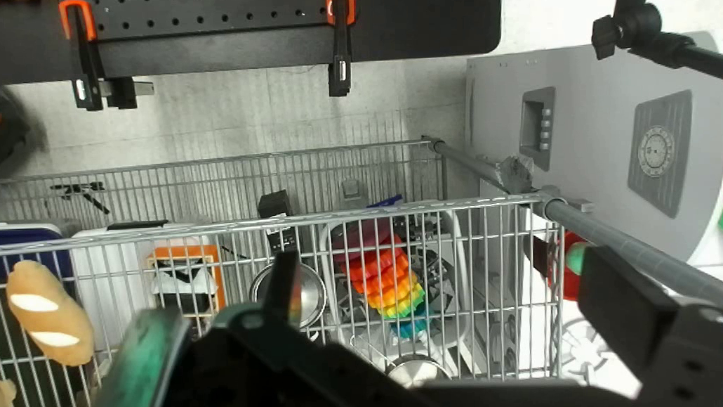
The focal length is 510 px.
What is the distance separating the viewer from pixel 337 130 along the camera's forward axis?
1288 mm

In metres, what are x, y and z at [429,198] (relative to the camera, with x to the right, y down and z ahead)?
(0.172, -0.012, 1.317)

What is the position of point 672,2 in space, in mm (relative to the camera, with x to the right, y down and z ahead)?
(759, -490, 1289)

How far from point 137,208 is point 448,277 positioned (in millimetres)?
796

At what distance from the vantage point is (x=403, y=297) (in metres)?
1.025

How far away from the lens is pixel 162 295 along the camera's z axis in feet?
3.373

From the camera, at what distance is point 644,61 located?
606mm

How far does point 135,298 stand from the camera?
106.7 centimetres

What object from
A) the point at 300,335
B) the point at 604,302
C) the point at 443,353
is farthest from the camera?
the point at 443,353

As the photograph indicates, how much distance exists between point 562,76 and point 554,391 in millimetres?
780

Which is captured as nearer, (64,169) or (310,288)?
(310,288)

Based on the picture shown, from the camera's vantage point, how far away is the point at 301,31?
0.551 meters

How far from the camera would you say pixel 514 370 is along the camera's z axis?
1020 millimetres

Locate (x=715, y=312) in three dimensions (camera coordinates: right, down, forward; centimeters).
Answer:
(7.9, 2.4, 11.6)

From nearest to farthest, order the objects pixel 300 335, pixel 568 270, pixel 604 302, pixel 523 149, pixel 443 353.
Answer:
pixel 300 335 < pixel 604 302 < pixel 568 270 < pixel 523 149 < pixel 443 353

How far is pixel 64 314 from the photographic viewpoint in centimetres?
59.4

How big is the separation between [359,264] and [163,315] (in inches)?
36.54

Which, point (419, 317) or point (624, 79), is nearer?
point (624, 79)

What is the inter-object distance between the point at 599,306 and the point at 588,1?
1329 millimetres

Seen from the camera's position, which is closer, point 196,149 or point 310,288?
point 310,288

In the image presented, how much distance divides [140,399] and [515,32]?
4.390ft

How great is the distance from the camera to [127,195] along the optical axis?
1.293 meters

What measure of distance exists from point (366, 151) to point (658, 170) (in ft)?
2.522
